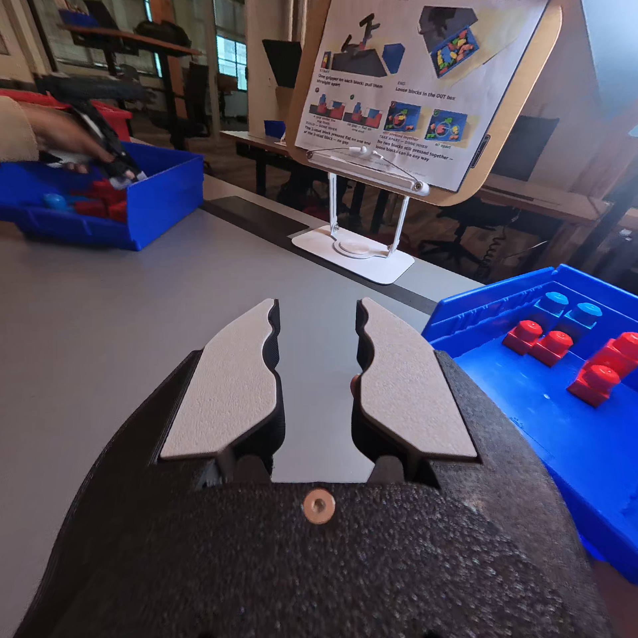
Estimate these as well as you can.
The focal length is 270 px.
the white stand seen at <352, 252> distance to camera = 52.8 centimeters
distance camera to the surface at <55, 331> = 28.9 centimeters
the bare grey table seen at <103, 328> distance to camera = 30.1 centimeters
